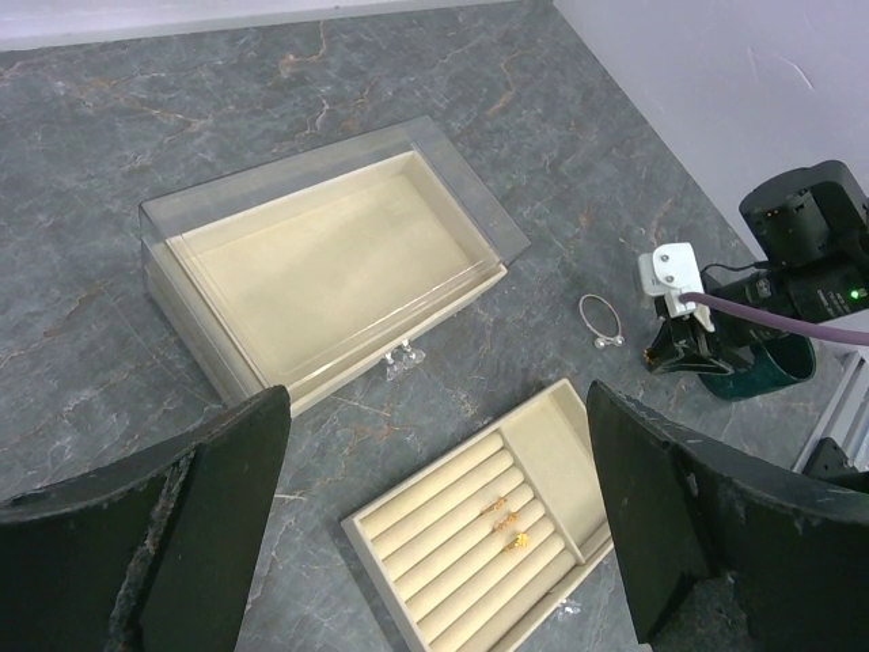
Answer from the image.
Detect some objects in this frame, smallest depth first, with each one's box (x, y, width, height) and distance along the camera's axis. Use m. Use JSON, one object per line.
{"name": "beige jewelry tray", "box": [145, 151, 361, 263], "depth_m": 0.384}
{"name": "beige jewelry tray", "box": [342, 379, 270, 273], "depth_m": 0.389}
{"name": "silver bracelet", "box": [578, 293, 47, 56], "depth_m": 0.547}

